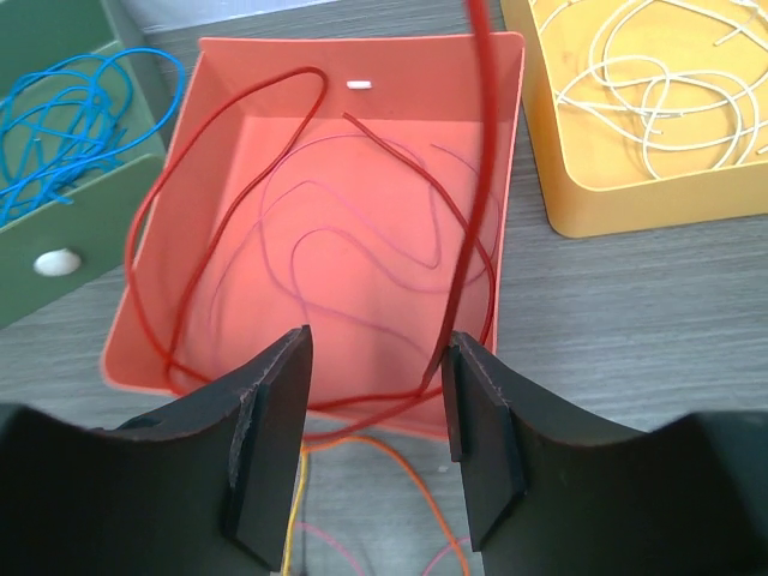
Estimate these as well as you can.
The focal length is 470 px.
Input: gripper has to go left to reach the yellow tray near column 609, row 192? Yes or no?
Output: No
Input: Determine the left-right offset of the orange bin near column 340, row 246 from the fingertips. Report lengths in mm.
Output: Looks like 25 millimeters left.
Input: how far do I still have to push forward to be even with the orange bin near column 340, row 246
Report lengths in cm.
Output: 11.9 centimeters along the approach axis.
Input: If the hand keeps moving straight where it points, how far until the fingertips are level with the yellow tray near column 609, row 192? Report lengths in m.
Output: Approximately 0.084 meters.
